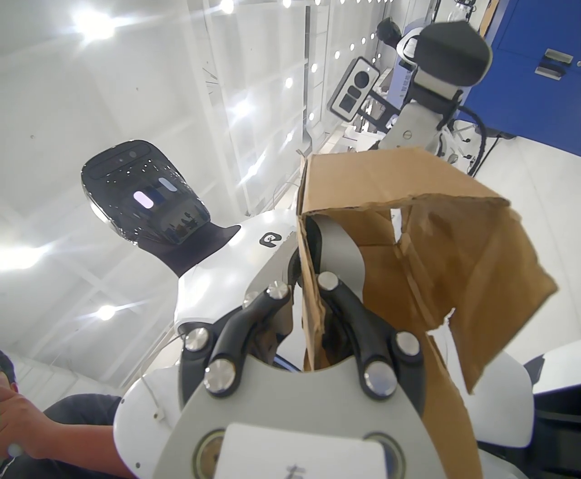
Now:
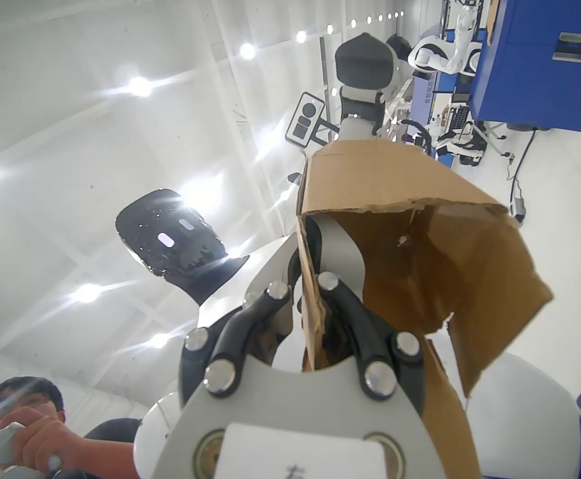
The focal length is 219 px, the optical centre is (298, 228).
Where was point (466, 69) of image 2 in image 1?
hidden
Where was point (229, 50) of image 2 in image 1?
[206, 1]
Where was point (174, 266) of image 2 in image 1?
[150, 230]
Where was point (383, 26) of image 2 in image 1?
[371, 8]
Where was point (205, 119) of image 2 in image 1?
[172, 71]
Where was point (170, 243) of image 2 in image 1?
[149, 204]
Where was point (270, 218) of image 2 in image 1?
[235, 192]
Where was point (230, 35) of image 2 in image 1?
out of view
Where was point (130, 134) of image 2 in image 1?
[81, 76]
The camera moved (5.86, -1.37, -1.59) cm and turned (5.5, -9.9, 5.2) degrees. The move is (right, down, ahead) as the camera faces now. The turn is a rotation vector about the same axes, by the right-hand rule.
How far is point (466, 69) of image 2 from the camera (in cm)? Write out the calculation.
In image 1: hidden, so can't triangulate
Estimated depth ≈ 169.7 cm
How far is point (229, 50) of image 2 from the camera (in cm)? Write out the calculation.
In image 1: (206, 1)
Lens distortion: too large to triangulate
Estimated depth ≈ 348.3 cm
